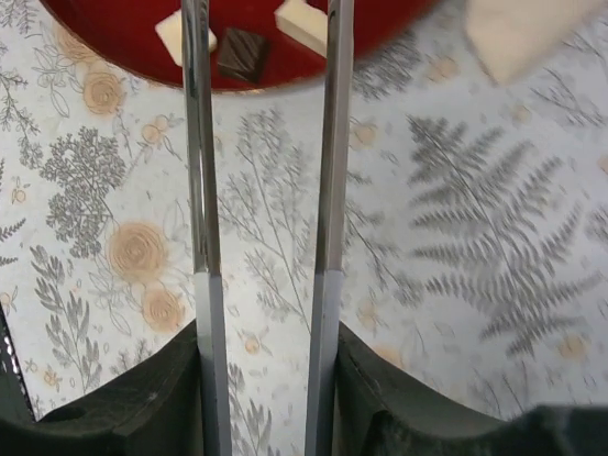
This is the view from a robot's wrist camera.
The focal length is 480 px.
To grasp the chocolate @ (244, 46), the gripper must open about 2.7 centimeters.
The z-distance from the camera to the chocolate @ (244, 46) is 27.3 centimeters.
